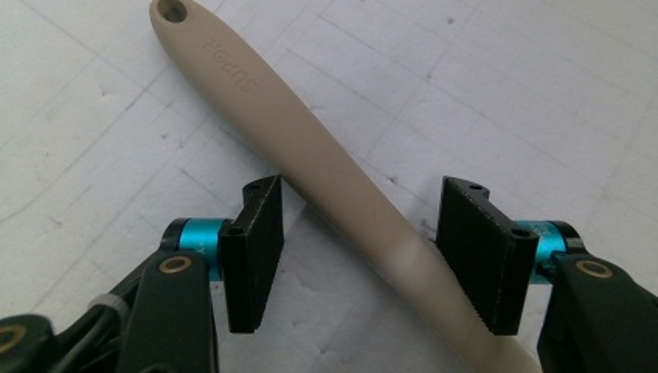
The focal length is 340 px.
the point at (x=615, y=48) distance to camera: 5in
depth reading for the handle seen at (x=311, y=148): 4in
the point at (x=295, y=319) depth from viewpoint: 4in
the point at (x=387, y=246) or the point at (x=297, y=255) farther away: the point at (x=297, y=255)
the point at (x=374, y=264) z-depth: 4in
